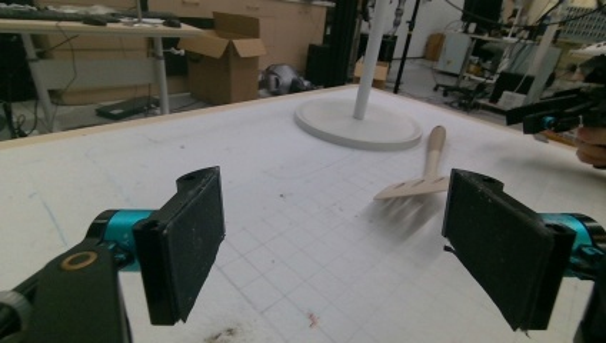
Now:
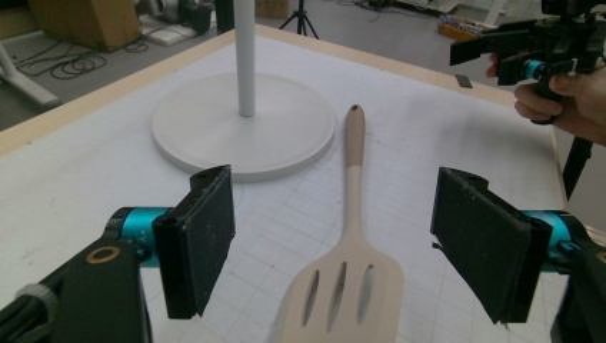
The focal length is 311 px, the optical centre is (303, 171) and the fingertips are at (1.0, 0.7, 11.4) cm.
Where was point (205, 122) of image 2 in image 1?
[329, 116]
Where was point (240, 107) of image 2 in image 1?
[354, 113]
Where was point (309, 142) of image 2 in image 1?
[401, 136]
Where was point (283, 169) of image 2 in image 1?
[382, 144]
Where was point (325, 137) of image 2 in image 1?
[413, 136]
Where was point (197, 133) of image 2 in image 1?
[324, 120]
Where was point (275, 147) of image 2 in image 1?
[376, 134]
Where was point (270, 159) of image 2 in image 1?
[373, 138]
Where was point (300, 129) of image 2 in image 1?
[396, 130]
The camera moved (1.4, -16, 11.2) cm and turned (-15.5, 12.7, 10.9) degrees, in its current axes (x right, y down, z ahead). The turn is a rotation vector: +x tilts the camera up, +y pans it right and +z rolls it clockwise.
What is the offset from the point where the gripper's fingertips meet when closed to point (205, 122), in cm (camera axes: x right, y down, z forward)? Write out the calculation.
Same point in image 1: (329, 116)
Lens distortion: small
With the camera's turn undone = (329, 116) rotated by (15.5, -12.7, -10.9) degrees = (238, 24)
Shift in y = 24 - 122 = -98 px
Pixels from centre = 24 - 171 = -147 px
Depth = (focal length × move down - pixels from centre × move ahead) / shift = (311 × (-16) - (-147) × 11.2) / (-98) = (-4976 - (-1646.4)) / (-98) = -3329.6 / (-98) = 34.0 cm
Right of the camera = (x - centre x) × depth / focal length = (205 - 303) × 34.0 / 311 = -10.7 cm
Down from the camera = (y - centre y) × depth / focal length = (122 - 171) × 34.0 / 311 = -5.4 cm
From the fingertips = (right, down, depth) - fingertips = (-10.7, -5.4, 34.0) - (1.0, 0.7, 11.4) = (-11.7, -6.1, 22.6) cm
Would the fingertips close on that exact spot? no
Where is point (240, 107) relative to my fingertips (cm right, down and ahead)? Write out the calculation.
Same point in image 1: (354, 113)
Lens distortion: small
With the camera's turn undone = (354, 113) rotated by (15.5, -12.7, -10.9) degrees = (265, 17)
Shift in y = 17 - 107 = -90 px
Pixels from centre = 17 - 171 = -154 px
Depth = (focal length × move down - pixels from centre × move ahead) / shift = (311 × (-16) - (-154) × 11.2) / (-90) = (-4976 - (-1724.8)) / (-90) = -3251.2 / (-90) = 36.1 cm
Right of the camera = (x - centre x) × depth / focal length = (240 - 303) × 36.1 / 311 = -7.3 cm
Down from the camera = (y - centre y) × depth / focal length = (107 - 171) × 36.1 / 311 = -7.4 cm
From the fingertips = (right, down, depth) - fingertips = (-7.3, -7.4, 36.1) - (1.0, 0.7, 11.4) = (-8.3, -8.1, 24.7) cm
Would the fingertips close on that exact spot? no
